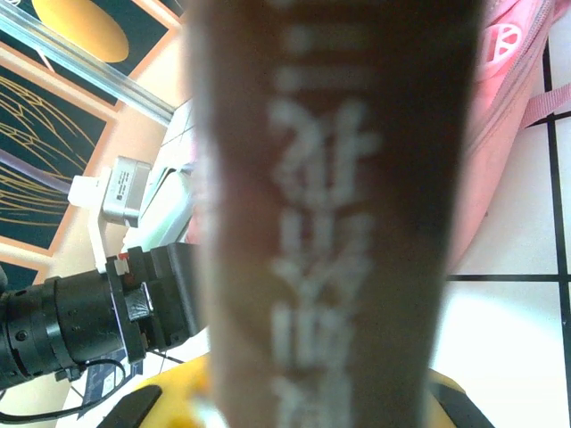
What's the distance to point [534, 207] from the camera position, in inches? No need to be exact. The camera sees point [534, 207] at a depth of 8 in.
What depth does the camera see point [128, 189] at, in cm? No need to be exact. Seen from the camera, point [128, 189] lies at a depth of 24 cm.
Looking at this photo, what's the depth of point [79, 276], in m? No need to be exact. Point [79, 276] has a depth from the camera of 0.23 m.
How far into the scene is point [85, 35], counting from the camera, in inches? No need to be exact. The camera is separated from point [85, 35] by 28 in.
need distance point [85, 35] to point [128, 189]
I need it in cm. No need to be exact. The distance separating point [85, 35] and point [128, 189] is roughly 65 cm.
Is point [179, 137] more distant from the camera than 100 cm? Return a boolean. False
